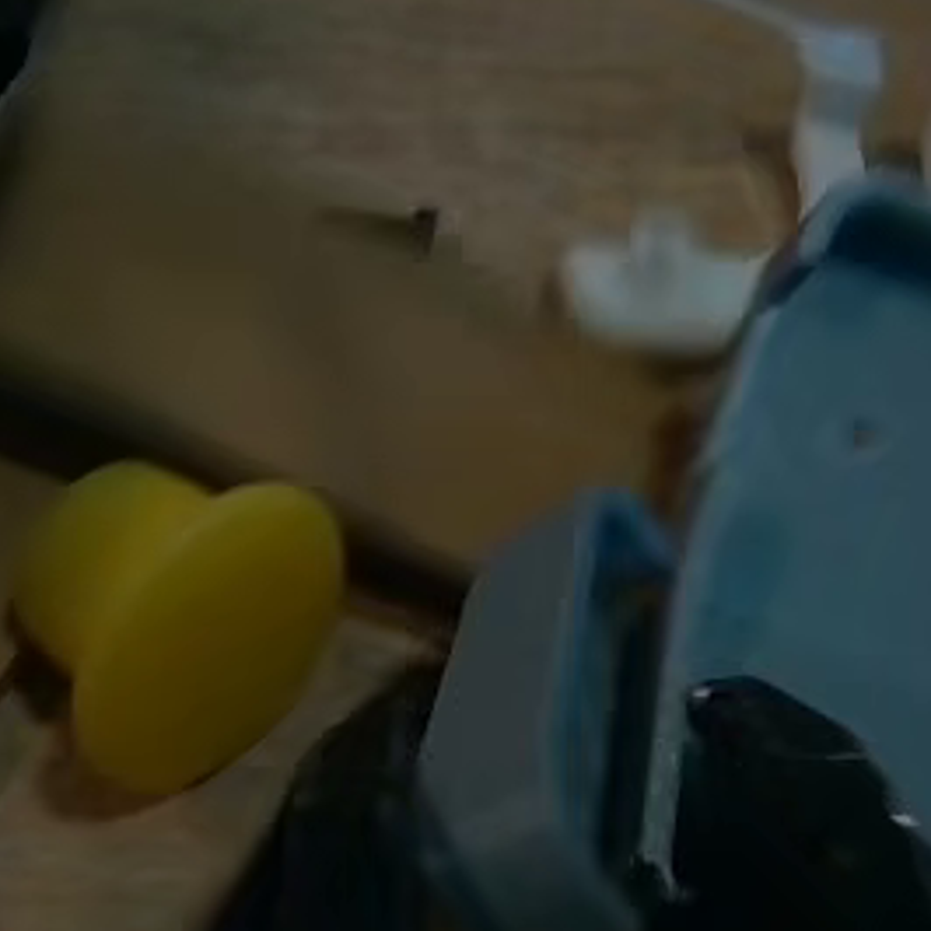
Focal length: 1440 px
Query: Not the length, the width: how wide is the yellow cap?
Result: 27 mm
